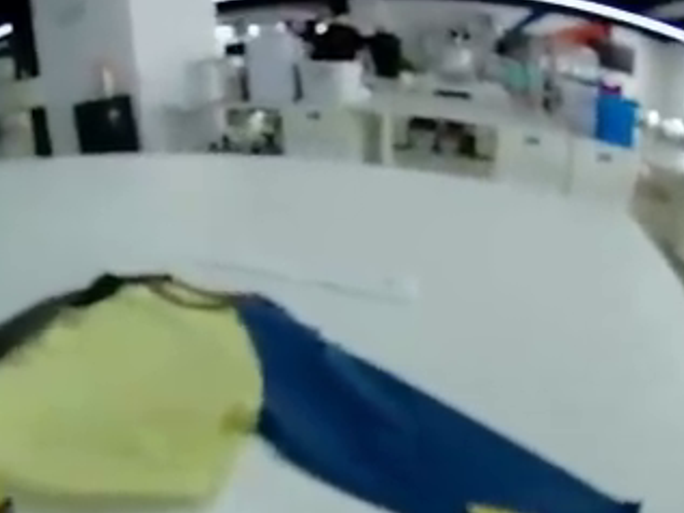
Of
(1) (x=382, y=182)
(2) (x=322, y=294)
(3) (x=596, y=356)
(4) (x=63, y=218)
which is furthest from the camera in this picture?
(1) (x=382, y=182)

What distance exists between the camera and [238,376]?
0.38 metres

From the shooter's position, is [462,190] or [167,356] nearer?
[167,356]

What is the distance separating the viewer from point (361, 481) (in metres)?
0.30

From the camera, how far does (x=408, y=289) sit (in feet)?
1.77

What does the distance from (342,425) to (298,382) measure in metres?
0.06

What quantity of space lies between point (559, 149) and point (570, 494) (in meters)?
2.19

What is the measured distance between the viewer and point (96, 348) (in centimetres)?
40.5

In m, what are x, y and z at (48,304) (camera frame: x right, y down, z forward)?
(-0.357, 0.056, 0.469)

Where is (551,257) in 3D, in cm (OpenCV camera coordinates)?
(31.9, -0.5, 63.3)

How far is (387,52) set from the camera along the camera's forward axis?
496.8cm

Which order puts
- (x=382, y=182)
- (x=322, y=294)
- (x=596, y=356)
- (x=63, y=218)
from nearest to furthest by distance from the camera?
(x=596, y=356) < (x=322, y=294) < (x=63, y=218) < (x=382, y=182)

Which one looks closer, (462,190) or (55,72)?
(462,190)

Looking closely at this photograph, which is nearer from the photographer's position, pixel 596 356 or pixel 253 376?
pixel 253 376

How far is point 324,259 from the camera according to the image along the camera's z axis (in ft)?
1.98

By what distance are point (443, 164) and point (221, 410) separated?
4084 millimetres

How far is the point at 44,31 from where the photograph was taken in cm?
255.8

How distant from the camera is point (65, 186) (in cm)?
97.4

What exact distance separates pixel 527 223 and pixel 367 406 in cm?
52.6

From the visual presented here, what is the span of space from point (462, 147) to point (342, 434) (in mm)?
4730

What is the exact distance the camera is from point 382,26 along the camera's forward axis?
5616 mm

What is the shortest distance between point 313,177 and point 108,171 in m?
0.58

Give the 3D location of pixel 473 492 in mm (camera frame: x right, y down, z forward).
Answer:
(104, 164, 287)
